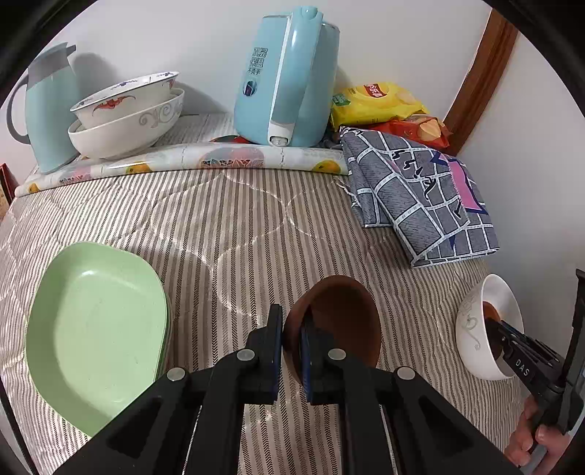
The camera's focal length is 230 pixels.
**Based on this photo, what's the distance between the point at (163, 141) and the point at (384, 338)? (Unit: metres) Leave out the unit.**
0.395

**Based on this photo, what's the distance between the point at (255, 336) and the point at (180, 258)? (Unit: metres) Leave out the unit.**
0.132

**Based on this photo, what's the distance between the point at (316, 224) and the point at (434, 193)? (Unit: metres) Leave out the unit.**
0.185

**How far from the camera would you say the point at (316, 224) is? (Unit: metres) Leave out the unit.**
0.239

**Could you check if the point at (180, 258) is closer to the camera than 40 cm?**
yes

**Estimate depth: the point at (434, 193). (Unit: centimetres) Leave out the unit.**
26.1

